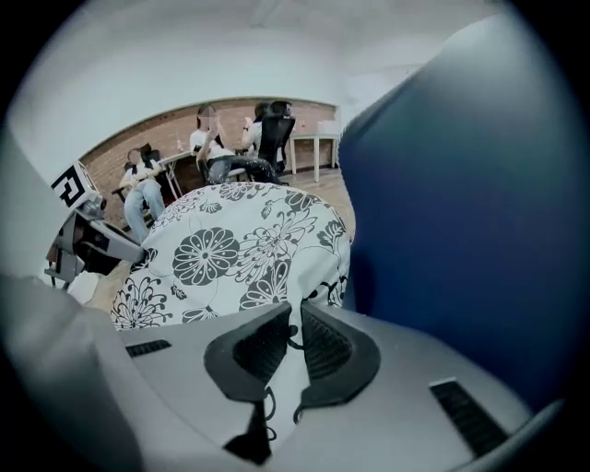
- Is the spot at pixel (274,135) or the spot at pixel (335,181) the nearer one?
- The spot at pixel (274,135).
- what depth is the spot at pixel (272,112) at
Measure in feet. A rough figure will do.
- ~4 ft.
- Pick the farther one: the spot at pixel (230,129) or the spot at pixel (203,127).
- The spot at pixel (230,129).
